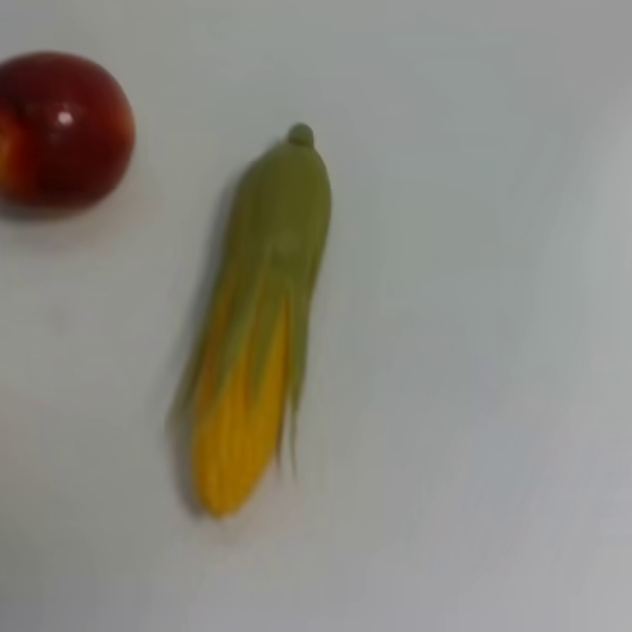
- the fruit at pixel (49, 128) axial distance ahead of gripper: 36 cm
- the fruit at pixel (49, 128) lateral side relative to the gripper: left
